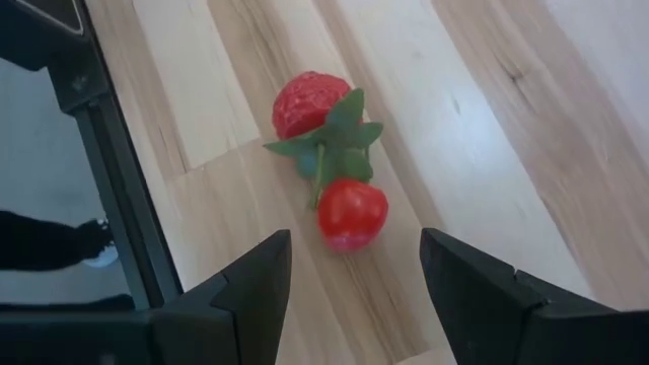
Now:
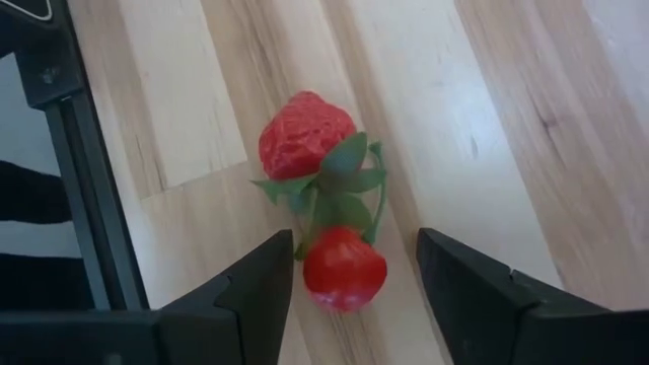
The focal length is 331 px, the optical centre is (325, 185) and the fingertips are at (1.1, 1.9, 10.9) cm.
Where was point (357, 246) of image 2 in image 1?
[360, 187]
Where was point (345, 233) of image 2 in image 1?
[349, 181]
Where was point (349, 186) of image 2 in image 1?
[351, 141]
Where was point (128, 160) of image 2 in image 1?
[153, 150]
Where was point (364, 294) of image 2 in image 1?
[371, 230]
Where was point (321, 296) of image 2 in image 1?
[335, 238]
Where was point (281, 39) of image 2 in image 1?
[281, 33]
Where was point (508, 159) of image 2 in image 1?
[487, 112]
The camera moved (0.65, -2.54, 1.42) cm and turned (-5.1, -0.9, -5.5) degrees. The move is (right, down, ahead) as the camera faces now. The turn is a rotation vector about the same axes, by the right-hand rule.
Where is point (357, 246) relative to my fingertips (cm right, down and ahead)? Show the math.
Same point in image 1: (360, 187)
Lens distortion: small
Without the rotation = (360, 187) rotated by (5.1, 0.9, 5.5) degrees = (366, 161)
Parallax in y = 161 - 246 = -85 px
Pixels from centre = 161 - 185 = -24 px
Depth = (focal length · move down - pixels from centre · move ahead) / parallax = (331 · (-2.54) - (-24) · 1.42) / (-85) = (-840.74 - (-34.08)) / (-85) = -806.66 / (-85) = 9.5 cm
Right of the camera = (x - centre x) · depth / focal length = (357 - 325) · 9.5 / 331 = 0.9 cm
Down from the camera = (y - centre y) · depth / focal length = (246 - 185) · 9.5 / 331 = 1.8 cm
From the fingertips = (right, down, depth) - fingertips = (0.9, 1.8, 9.5) - (1.1, 1.9, 10.9) = (-0.2, -0.1, -1.4) cm
Is that point where the fingertips would close? yes
